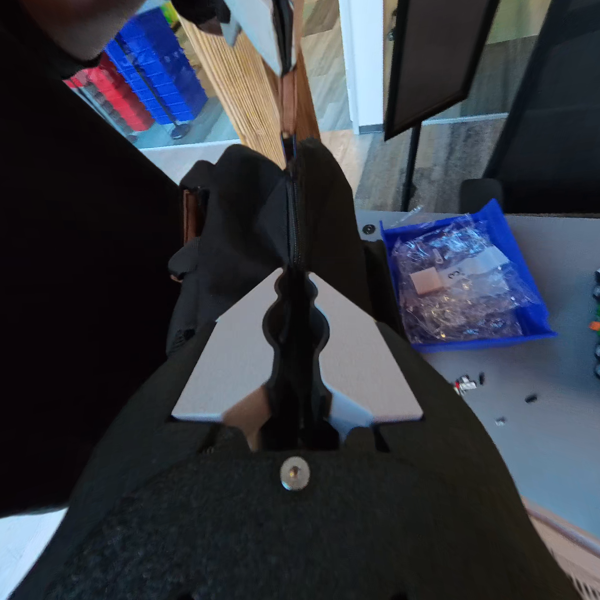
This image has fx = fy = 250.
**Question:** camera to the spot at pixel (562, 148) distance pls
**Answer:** 647 mm

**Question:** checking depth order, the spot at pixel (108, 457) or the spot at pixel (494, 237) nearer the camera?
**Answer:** the spot at pixel (108, 457)

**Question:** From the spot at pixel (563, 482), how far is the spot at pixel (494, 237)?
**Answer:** 405 mm

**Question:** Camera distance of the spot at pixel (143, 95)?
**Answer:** 2733 mm

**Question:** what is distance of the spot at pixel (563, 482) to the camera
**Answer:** 369 mm

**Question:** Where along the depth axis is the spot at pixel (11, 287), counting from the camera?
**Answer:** 178 mm

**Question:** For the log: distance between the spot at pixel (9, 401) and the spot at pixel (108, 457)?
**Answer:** 214 mm

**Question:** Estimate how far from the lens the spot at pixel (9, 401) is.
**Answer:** 183 mm

